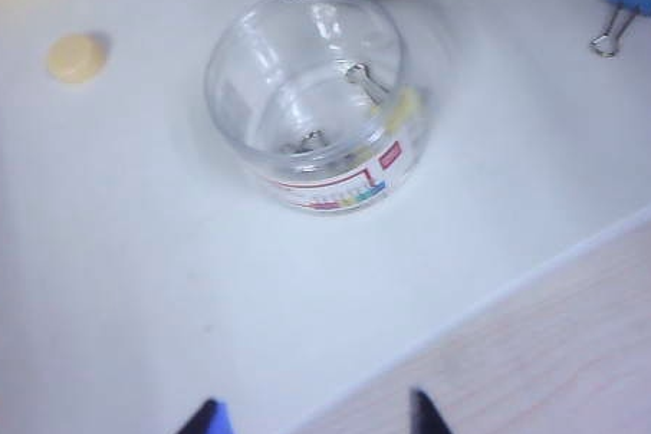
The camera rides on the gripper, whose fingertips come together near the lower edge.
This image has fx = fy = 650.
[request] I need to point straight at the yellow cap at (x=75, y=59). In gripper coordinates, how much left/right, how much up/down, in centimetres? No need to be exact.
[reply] left: 19 centimetres, down: 7 centimetres
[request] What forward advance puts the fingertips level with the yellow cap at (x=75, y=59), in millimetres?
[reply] 327 millimetres
